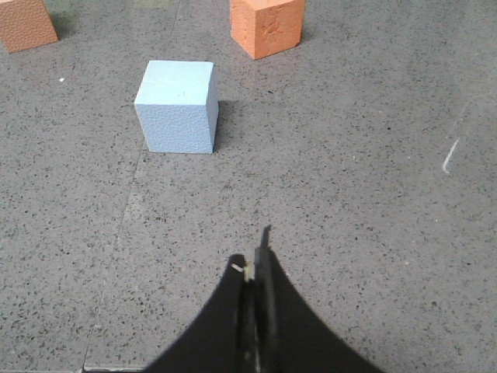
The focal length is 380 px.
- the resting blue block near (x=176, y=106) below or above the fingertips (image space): Above.
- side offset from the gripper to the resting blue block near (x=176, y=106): Left by 0.062 m.
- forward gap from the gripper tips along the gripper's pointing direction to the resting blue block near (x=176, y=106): 0.217 m.
